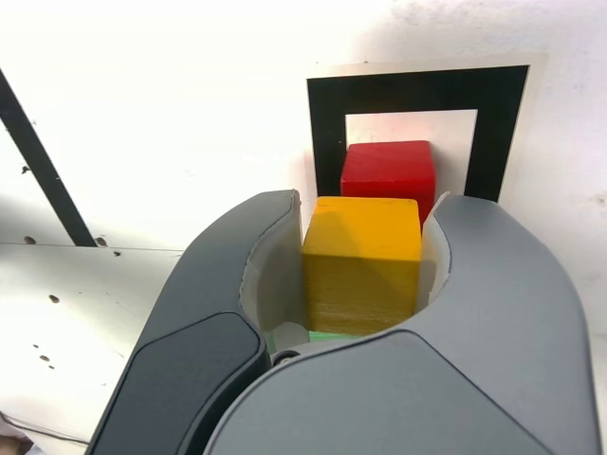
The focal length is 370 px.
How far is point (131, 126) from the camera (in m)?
0.210
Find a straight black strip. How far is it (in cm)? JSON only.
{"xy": [15, 120], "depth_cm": 22.1}
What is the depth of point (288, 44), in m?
0.170
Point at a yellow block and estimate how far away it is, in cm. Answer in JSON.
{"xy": [355, 286], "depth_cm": 12.2}
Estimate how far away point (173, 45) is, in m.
0.179
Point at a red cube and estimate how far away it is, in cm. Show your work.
Location: (380, 170)
Edge pixels: (340, 183), (434, 183)
Size in the image = 434 - 340 = 94 px
True size ≈ 3.9 cm
Depth = focal length * true size / size in the image = 370 * 3.9 / 94 = 15.4 cm
